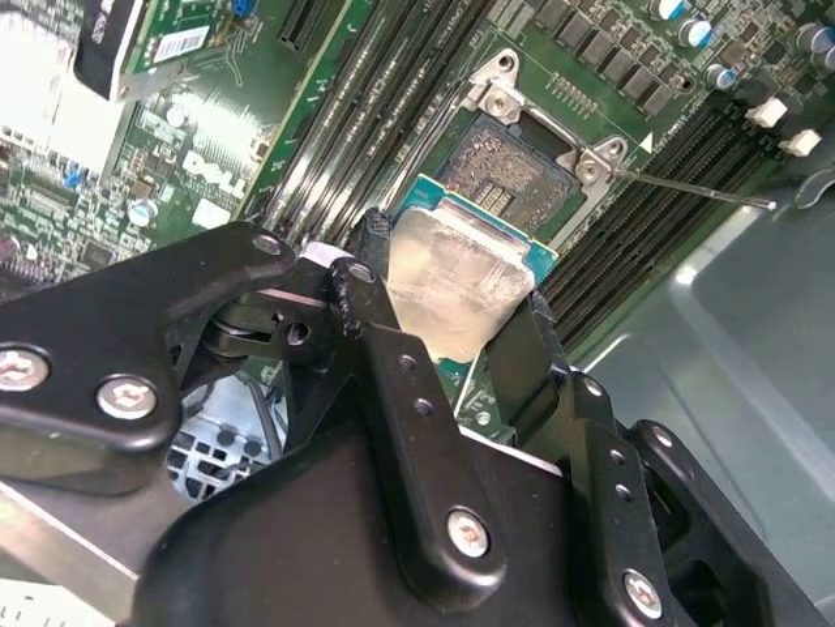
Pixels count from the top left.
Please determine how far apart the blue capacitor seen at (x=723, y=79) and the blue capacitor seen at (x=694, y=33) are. roughly 2.1 centimeters
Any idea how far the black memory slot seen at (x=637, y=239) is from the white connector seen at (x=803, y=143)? roughly 6.6 centimeters
